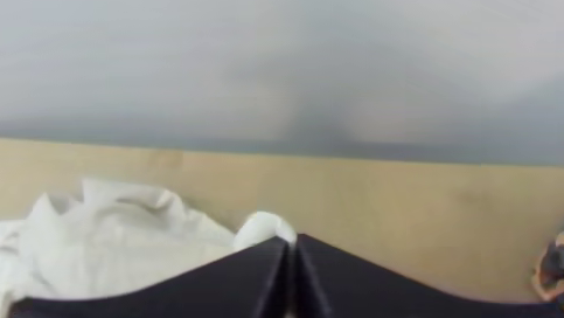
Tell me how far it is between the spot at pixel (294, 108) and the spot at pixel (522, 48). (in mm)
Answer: ~235 mm.
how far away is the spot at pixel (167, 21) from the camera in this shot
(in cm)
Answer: ~34.0 cm.
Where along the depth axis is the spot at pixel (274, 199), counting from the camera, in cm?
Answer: ~36.3 cm.
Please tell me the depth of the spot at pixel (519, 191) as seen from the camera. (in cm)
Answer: ~33.8 cm.
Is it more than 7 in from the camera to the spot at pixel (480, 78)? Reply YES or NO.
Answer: YES.
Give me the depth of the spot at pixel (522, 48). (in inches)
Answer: ~12.5 in.
